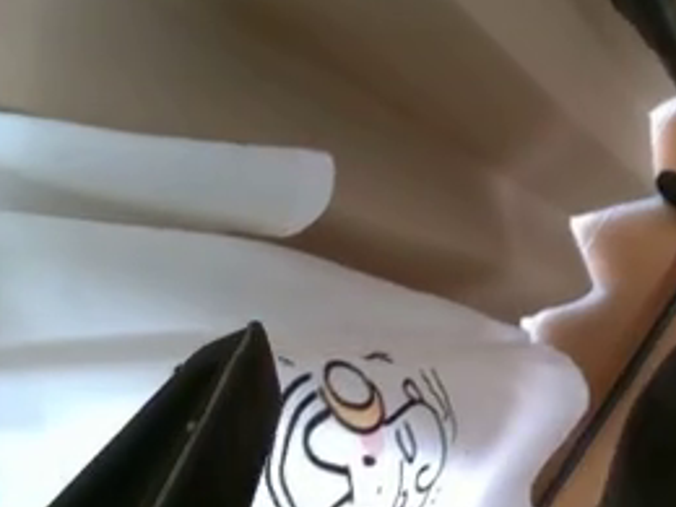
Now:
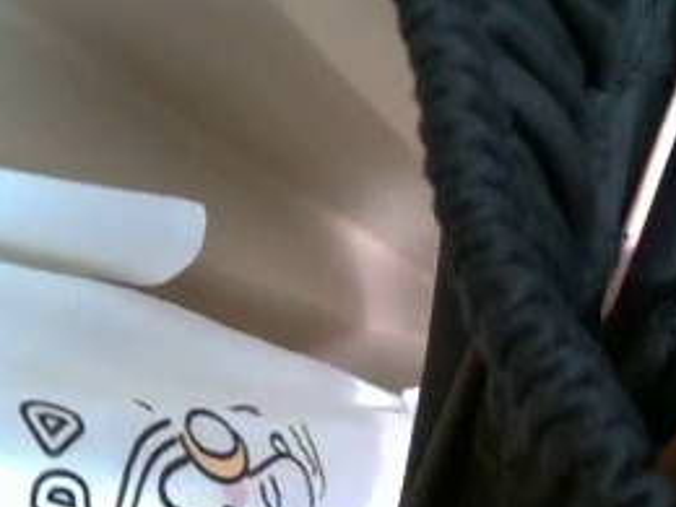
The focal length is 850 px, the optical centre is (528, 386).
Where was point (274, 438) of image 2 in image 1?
[406, 384]
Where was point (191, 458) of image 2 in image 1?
[331, 412]
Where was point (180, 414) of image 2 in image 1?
[319, 368]
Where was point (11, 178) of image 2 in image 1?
[152, 143]
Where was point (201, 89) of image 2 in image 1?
[325, 31]
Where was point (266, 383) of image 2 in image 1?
[401, 328]
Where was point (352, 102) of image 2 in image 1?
[475, 33]
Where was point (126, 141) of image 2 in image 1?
[255, 92]
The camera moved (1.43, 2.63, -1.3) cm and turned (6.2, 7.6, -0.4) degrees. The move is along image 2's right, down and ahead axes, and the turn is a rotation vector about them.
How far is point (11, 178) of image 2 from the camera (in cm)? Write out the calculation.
In image 1: (152, 143)
Lens distortion: small
With the camera's turn undone = (152, 143) rotated by (-6.2, -7.6, 0.4) degrees = (22, 223)
Parallax in y = 223 − 178 = 45 px
Pixels from centre = 223 − 386 = -163 px
Depth = (focal length × move down − pixels from centre × move ahead) / parallax = (850 × 2.63 − (-163) × (-1.3)) / 45 = (2235.5 − 211.9) / 45 = 2023.6 / 45 = 45.0 cm
